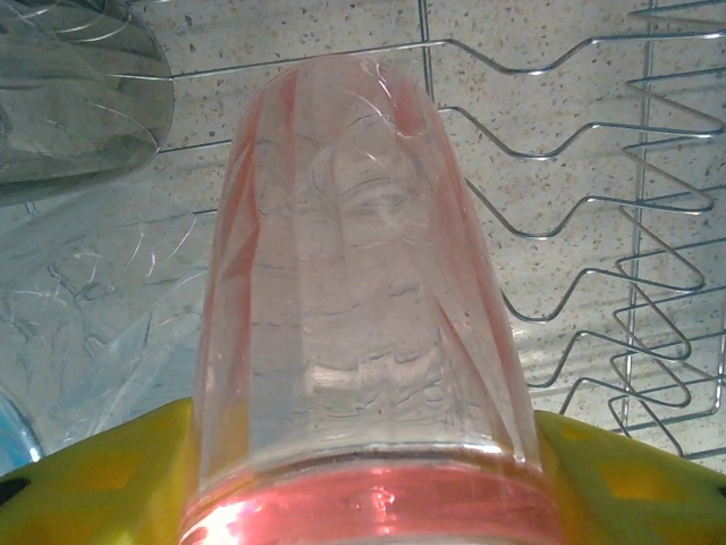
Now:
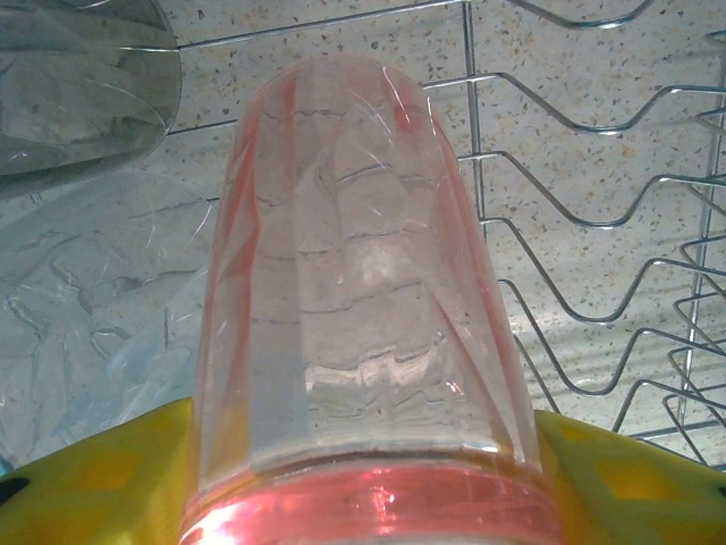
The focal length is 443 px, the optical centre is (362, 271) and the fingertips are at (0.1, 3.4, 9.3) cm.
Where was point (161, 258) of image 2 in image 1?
[146, 267]
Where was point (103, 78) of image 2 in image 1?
[102, 101]
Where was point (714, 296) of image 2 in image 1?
[647, 307]
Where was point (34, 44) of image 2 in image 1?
[41, 71]
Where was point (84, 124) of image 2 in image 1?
[82, 141]
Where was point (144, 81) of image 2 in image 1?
[139, 105]
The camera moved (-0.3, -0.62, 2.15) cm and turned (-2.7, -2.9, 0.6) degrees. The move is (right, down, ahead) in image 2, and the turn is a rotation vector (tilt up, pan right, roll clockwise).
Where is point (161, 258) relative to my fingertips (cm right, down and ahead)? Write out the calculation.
In image 1: (146, 267)
Lens distortion: small, but the parallax is too slight for a reliable depth
Depth by eye ≈ 22.8 cm
Right of the camera = (x − centre x) × depth / focal length = (161 − 362) × 22.8 / 443 = -10.3 cm
Down from the camera = (y − centre y) × depth / focal length = (258 − 271) × 22.8 / 443 = -0.7 cm
Offset = (right, down, depth) − fingertips = (-10.3, -0.7, 22.8) − (0.1, 3.4, 9.3) = (-10.4, -4.1, 13.5) cm
Between the fingers? no
